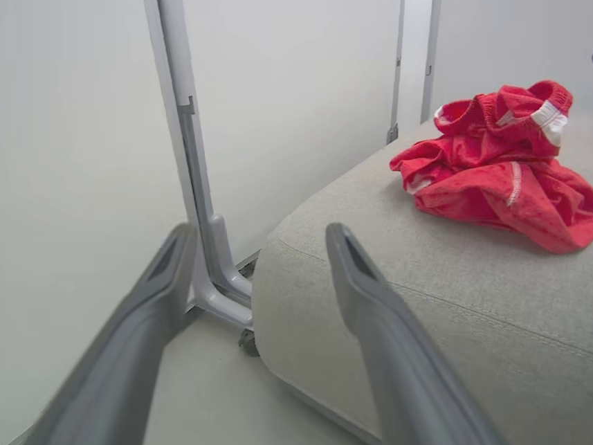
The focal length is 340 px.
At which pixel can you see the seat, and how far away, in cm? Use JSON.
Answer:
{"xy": [520, 317], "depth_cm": 31.6}

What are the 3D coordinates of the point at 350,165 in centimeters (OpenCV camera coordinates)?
(20.5, -22.0, 129.6)

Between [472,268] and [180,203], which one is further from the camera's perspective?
[180,203]

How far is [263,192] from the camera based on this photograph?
87.7 centimetres

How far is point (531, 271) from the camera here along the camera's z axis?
0.344 meters

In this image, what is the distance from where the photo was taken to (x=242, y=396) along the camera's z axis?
62.9 centimetres

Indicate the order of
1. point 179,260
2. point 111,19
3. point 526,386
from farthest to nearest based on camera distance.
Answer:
point 111,19, point 526,386, point 179,260

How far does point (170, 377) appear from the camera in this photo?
0.666m

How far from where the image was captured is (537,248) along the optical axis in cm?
36.4

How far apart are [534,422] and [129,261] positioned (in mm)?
591

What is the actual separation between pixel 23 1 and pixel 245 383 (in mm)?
694

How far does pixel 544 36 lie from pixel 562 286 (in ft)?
3.715

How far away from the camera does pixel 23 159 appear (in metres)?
0.412

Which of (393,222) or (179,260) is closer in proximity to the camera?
(179,260)

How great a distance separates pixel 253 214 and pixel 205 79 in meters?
0.351

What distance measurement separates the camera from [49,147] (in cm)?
43.6

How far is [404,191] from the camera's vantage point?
50.7cm

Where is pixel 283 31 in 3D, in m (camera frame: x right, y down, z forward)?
(-0.030, -0.458, 0.785)
